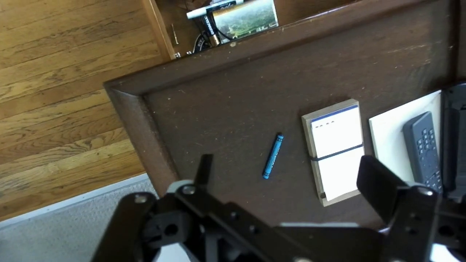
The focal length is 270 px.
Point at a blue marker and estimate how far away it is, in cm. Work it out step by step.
Location: (273, 156)
Edge pixels: (264, 178), (281, 132)
Span in pixels = sqrt((281 - 264)**2 + (178 - 132)**2) = 49 px
Physical span ~ 7.9 cm
Depth = focal length * physical span / span in pixels = 270 * 7.9 / 49 = 43.5 cm
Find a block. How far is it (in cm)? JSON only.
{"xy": [310, 143], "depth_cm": 39.5}
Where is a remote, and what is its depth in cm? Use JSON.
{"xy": [422, 145], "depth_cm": 41.5}
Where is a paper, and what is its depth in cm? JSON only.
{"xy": [338, 136], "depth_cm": 39.2}
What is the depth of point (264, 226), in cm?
8.7
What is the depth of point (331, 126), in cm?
38.3
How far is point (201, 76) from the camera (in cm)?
34.9
